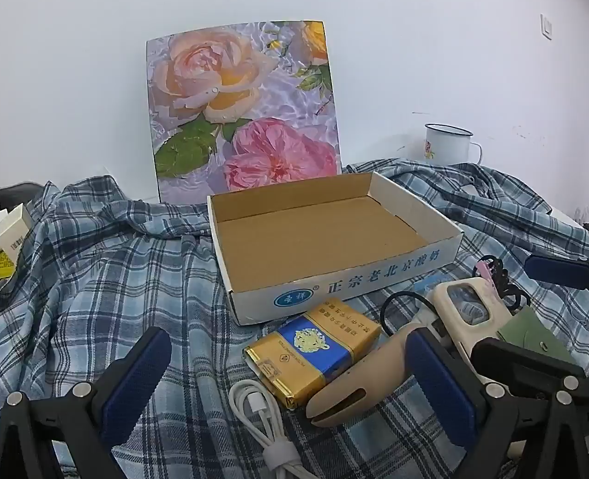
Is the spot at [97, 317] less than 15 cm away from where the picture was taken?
No
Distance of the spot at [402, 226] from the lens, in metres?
The depth is 0.347 m.
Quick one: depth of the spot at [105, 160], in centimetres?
Depth: 43.1 cm.
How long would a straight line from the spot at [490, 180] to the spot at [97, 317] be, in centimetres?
Straight line: 62.0 cm.
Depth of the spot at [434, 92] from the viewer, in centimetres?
The depth is 55.2 cm.
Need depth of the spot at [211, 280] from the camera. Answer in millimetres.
Estimated at 256 mm.
